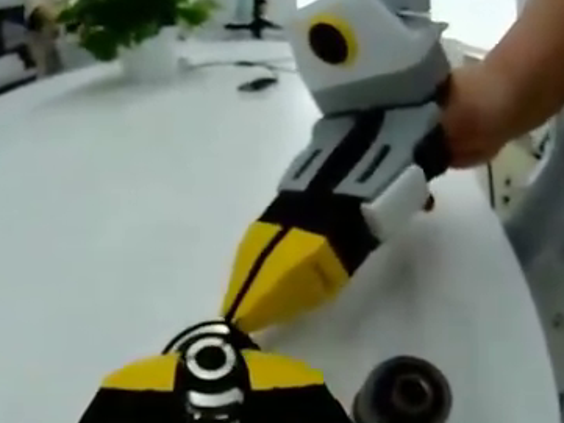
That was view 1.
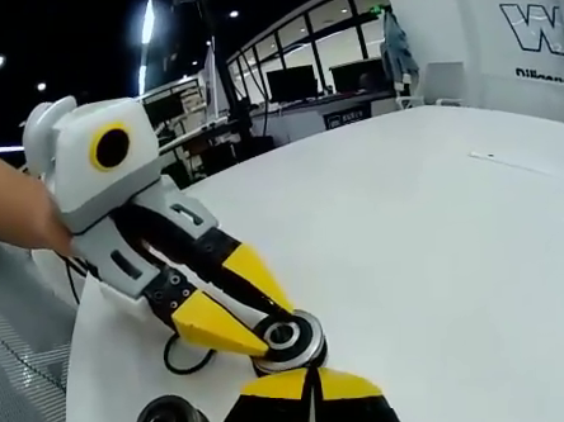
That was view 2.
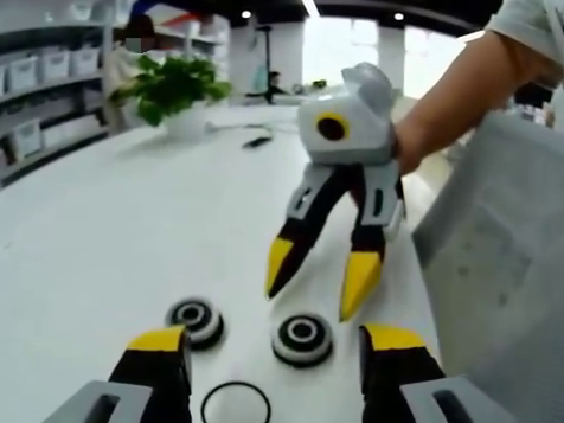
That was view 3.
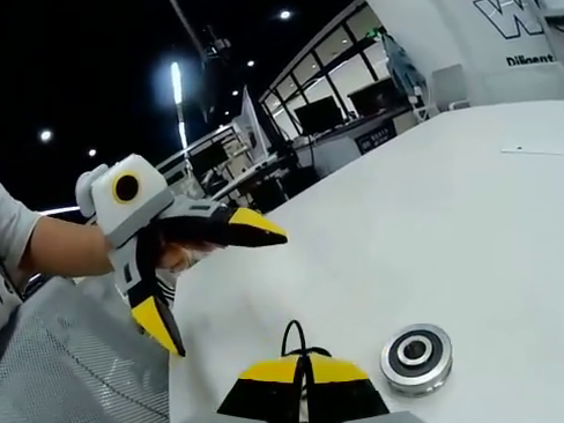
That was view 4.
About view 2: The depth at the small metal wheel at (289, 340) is 126 mm.
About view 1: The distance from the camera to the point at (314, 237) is 130 mm.
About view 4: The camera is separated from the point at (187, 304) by 367 mm.
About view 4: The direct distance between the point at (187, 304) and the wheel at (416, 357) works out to 363 mm.
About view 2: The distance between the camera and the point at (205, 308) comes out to 122 mm.
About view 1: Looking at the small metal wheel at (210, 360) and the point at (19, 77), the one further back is the point at (19, 77).
